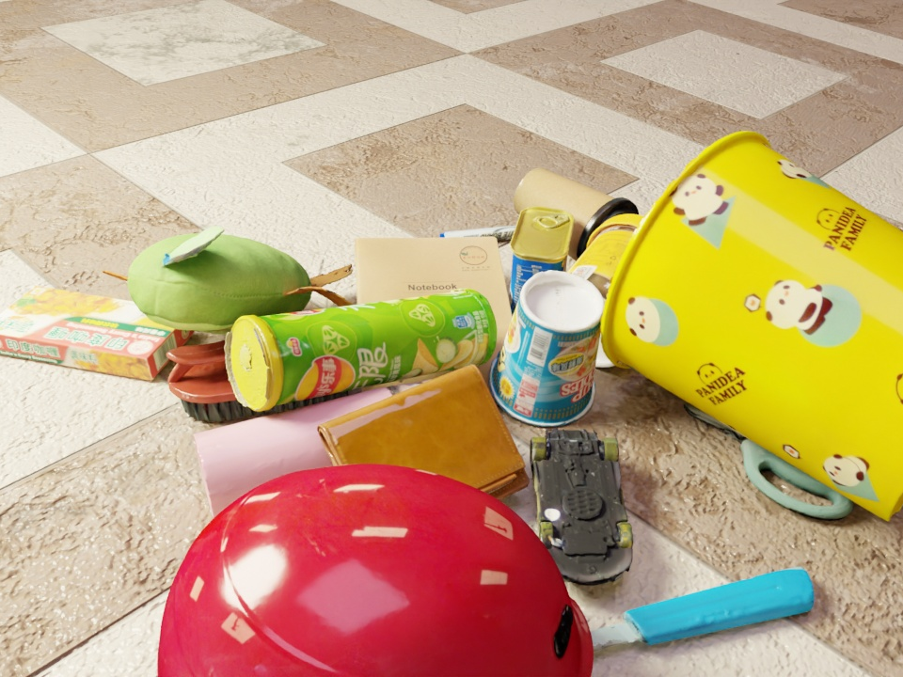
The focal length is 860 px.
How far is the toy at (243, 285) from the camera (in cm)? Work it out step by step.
Opposite edges: (143, 314), (350, 266)
Physical size parallel to the image plane: about 18.5 cm
Size in the image = sqrt((350 - 143)^2 + (314 - 266)^2) = 212 px
Distance = focal length * physical size / size in the image = 860 * 18.5 / 212 = 75.0 cm
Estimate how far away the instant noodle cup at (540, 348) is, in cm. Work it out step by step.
Opposite edges: (546, 270), (546, 427)
Physical size parallel to the image plane: about 13.5 cm
Size in the image = 427 - 270 = 157 px
Distance = focal length * physical size / size in the image = 860 * 13.5 / 157 = 73.9 cm
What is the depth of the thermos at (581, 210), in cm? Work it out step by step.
Opposite edges: (513, 198), (638, 213)
Physical size parallel to the image plane: about 13.9 cm
Size in the image = sqrt((638 - 513)^2 + (213 - 198)^2) = 126 px
Distance = focal length * physical size / size in the image = 860 * 13.9 / 126 = 94.9 cm
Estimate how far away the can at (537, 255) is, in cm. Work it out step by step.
Opposite edges: (533, 207), (515, 306)
Physical size parallel to the image plane: about 10.3 cm
Size in the image = sqrt((533 - 515)^2 + (306 - 207)^2) = 101 px
Distance = focal length * physical size / size in the image = 860 * 10.3 / 101 = 87.7 cm
